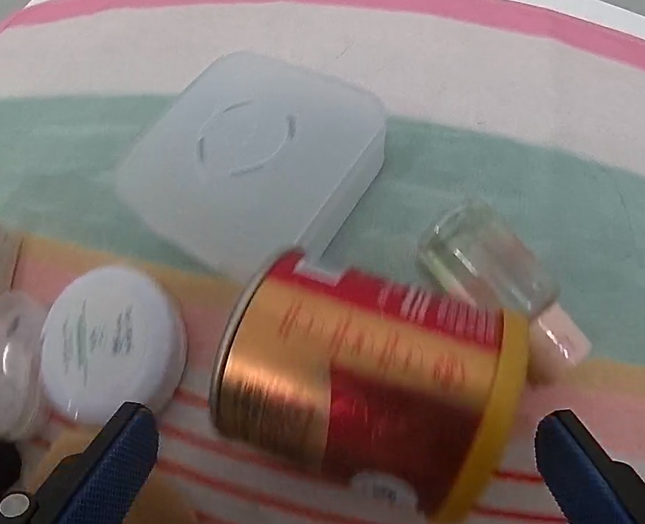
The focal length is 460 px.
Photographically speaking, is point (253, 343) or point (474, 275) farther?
point (474, 275)

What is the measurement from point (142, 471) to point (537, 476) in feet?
0.380

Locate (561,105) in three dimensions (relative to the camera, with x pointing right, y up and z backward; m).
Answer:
(0.110, 0.074, -0.181)

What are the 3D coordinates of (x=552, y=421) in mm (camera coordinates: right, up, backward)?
(54, -37, -93)

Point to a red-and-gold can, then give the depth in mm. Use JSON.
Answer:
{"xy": [368, 379], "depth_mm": 87}

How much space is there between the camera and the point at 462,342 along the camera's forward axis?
89 millimetres

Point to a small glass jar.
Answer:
[490, 265]

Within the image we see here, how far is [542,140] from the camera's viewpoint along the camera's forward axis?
0.173 m

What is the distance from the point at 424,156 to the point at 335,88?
45 mm

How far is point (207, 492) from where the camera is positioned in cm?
12.9

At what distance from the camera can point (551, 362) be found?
0.390ft

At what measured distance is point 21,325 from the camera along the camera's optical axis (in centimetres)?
14.8

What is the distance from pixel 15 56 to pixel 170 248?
0.245m

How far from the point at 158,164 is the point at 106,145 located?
6.7cm

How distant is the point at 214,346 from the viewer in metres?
0.150

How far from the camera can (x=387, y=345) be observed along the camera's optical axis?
0.090 m

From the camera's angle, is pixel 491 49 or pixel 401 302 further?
pixel 491 49

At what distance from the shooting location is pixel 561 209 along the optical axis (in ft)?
0.520

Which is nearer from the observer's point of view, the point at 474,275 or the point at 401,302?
the point at 401,302
